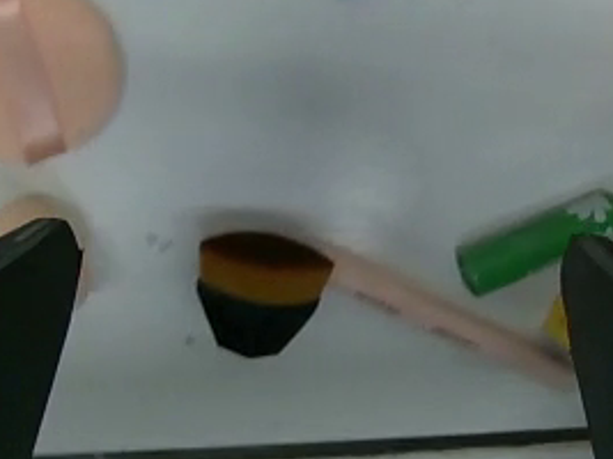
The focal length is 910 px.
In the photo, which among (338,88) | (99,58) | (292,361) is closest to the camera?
(99,58)

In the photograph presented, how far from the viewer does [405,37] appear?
0.315 metres

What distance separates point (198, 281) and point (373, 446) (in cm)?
11.2

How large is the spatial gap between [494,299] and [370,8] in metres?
0.129

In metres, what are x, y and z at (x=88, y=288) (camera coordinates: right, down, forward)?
(-0.075, 0.020, 0.319)

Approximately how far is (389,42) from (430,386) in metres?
0.142

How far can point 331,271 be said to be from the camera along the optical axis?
323 millimetres

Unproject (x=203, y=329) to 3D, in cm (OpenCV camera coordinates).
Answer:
(-3.7, 3.6, 33.6)

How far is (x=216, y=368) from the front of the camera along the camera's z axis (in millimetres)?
343

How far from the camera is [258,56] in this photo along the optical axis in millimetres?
304

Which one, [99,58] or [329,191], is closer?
[99,58]

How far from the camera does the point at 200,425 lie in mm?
350

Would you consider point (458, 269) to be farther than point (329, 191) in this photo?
Yes

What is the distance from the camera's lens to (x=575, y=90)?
0.339m

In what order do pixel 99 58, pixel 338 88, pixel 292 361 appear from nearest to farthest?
pixel 99 58
pixel 338 88
pixel 292 361

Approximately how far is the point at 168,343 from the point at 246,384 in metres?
0.035

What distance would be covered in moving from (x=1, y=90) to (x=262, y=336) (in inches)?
4.66

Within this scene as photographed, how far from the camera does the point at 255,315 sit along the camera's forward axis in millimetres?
313

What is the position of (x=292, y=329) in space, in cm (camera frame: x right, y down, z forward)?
(-0.5, 3.4, 32.1)

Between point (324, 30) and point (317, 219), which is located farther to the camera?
point (317, 219)

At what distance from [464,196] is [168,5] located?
132 millimetres

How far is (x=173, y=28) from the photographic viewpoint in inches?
11.58

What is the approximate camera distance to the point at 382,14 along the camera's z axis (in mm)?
310
